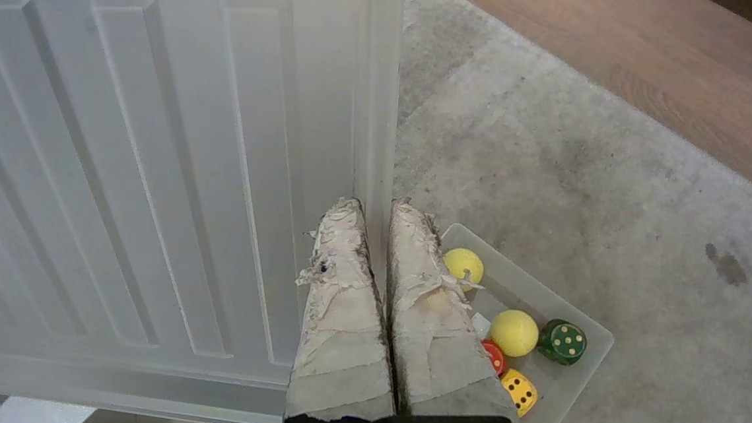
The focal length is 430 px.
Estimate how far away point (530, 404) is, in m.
0.561
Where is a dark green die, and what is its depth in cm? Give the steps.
Position in the image: (562, 341)
Opposite edges: (554, 361), (570, 323)
Apparent size = √((570 − 554)² + (361 − 323)²) = 41 px
True size ≈ 5.8 cm
Depth = focal length × true size / apparent size = 430 × 5.8 / 41 = 60.8 cm
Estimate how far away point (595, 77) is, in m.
0.781
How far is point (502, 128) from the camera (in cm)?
75.7
